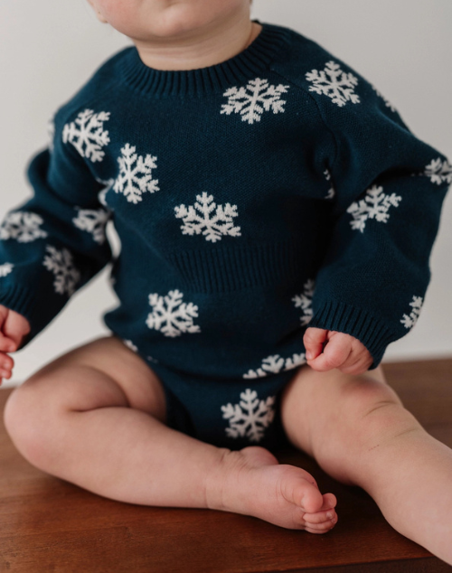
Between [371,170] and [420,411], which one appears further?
[420,411]

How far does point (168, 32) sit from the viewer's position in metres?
0.78

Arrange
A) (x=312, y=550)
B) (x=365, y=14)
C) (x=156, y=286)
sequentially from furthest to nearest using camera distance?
1. (x=365, y=14)
2. (x=156, y=286)
3. (x=312, y=550)

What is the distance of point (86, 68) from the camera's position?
1.25 meters

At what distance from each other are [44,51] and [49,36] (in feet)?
0.09

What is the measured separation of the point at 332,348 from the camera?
78cm

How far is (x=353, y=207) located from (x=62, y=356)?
409 millimetres

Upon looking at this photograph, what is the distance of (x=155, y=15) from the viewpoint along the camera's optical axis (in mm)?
774

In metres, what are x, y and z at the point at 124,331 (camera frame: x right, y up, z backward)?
(-0.13, -0.06, -0.98)

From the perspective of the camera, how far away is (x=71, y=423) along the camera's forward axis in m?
0.86

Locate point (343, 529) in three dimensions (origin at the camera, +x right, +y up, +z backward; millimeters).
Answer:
(119, -245, -757)

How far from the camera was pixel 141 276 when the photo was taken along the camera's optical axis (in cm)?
96

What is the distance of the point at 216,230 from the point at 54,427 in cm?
29

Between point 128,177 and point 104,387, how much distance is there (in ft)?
0.83

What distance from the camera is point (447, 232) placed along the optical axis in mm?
1378

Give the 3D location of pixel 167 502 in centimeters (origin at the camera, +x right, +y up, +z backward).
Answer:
(-6, -23, -82)

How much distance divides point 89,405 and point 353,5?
780 mm

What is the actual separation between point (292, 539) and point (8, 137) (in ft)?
2.90

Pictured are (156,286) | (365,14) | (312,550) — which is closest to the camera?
(312,550)

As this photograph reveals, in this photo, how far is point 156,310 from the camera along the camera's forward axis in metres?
0.93

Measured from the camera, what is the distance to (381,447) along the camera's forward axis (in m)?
0.77

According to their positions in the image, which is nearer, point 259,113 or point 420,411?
point 259,113
